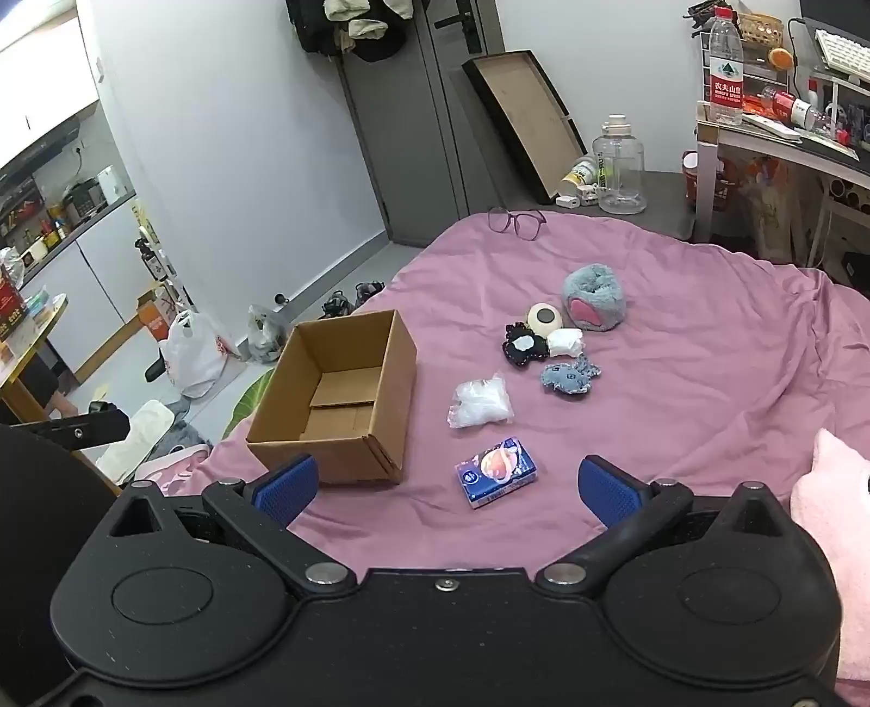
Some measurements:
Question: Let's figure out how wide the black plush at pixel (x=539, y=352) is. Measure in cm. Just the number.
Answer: 5.5

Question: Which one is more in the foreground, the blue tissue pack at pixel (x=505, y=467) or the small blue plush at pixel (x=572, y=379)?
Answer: blue tissue pack

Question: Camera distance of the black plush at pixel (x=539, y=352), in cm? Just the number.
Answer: 51.2

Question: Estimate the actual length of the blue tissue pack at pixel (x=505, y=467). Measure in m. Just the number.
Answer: 0.072

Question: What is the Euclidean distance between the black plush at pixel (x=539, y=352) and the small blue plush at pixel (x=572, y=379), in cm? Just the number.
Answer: 7.5

